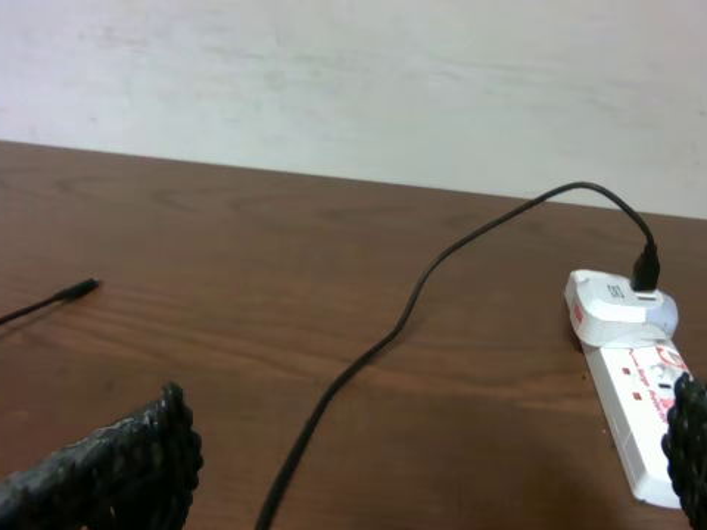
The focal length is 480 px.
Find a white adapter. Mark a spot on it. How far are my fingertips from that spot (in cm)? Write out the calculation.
Where the fingertips would meet: at (423, 438), depth ~ 9.5 cm
White adapter: at (623, 318), depth ~ 32.4 cm
Forward = object depth - fingertip depth = 32.4 - 9.5 = 22.9 cm
Right of the fingertips ~ 13.6 cm
Down from the fingertips ~ 0.3 cm
Distance = sqrt(forward**2 + right**2 + down**2) = sqrt(22.9**2 + 13.6**2 + 0.3**2) = 26.6 cm
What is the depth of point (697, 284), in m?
0.47
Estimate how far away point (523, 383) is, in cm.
33.5
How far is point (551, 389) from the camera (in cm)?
33.1
